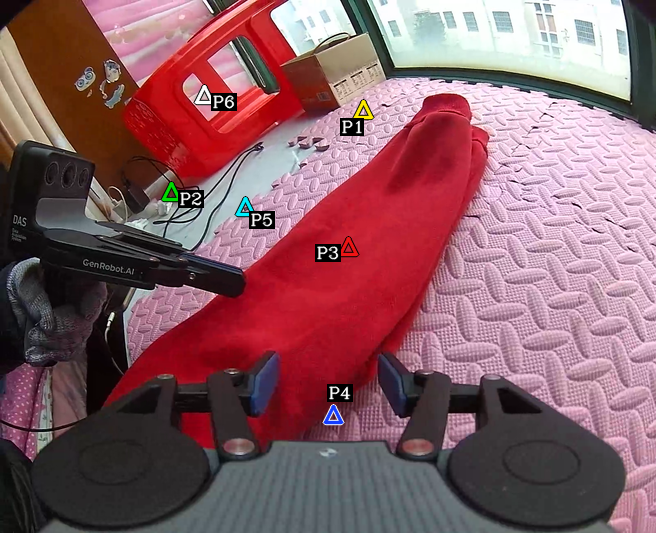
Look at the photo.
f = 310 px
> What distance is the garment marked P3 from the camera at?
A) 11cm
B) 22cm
B
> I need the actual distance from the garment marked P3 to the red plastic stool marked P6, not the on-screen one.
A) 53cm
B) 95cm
B
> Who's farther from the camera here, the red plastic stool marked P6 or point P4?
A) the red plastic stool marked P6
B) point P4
A
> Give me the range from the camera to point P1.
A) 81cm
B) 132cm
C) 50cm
C
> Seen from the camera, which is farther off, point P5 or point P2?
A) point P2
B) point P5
A
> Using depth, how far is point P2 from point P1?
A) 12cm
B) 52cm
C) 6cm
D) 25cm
B
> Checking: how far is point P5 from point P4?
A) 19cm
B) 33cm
B
